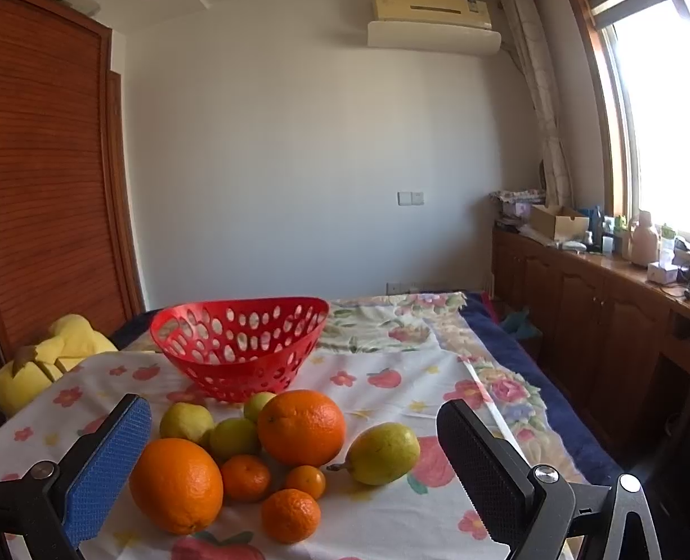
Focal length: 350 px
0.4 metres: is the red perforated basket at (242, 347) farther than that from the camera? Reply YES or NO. YES
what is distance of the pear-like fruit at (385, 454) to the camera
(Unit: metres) about 0.27 metres
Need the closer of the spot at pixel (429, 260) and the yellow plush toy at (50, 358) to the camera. the yellow plush toy at (50, 358)
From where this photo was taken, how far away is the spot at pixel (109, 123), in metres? about 1.12 metres
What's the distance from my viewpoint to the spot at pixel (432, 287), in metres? about 2.37 metres
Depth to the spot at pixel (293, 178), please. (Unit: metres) about 2.16 metres
